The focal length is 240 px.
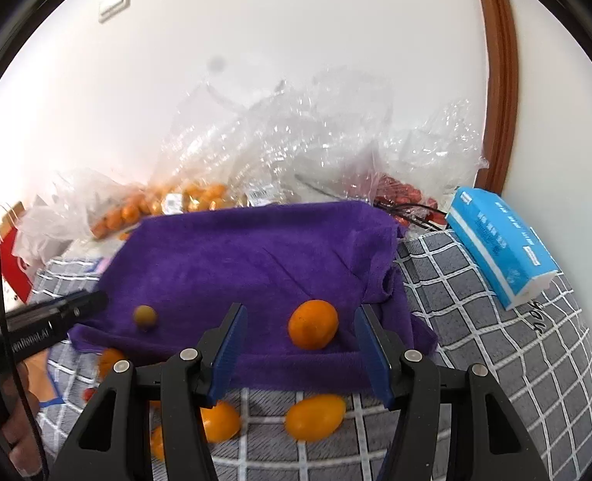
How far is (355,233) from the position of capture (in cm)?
25.4

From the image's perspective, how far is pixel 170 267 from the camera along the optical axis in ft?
0.884

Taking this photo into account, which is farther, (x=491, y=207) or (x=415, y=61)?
(x=415, y=61)

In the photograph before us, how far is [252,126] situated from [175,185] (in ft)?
0.549

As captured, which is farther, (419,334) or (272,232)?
(272,232)

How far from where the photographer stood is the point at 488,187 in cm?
40.7

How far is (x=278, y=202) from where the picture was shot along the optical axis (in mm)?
326

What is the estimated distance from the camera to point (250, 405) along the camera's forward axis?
5.75 inches

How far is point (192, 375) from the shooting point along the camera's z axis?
0.063 metres

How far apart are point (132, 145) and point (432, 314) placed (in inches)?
23.13

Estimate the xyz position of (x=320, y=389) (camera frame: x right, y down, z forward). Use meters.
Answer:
(0.017, 0.107, 0.146)

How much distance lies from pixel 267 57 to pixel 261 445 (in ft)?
1.631

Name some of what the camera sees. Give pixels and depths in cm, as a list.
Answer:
- orange (313, 324): 16.2 cm
- grey checked cloth (490, 333): 15.2 cm

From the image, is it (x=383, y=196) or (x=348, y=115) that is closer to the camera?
(x=348, y=115)

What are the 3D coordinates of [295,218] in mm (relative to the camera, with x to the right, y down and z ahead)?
(0, -27, 302)

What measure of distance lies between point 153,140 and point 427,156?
51.2 centimetres

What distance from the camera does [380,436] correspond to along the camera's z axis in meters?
0.114

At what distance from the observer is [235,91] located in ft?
1.157
